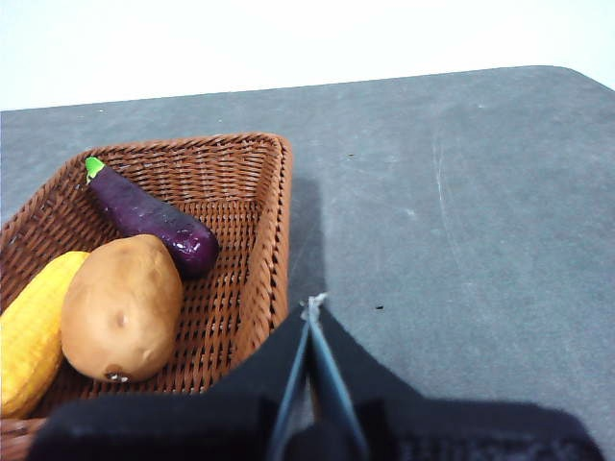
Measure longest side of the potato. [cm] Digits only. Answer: 8.2
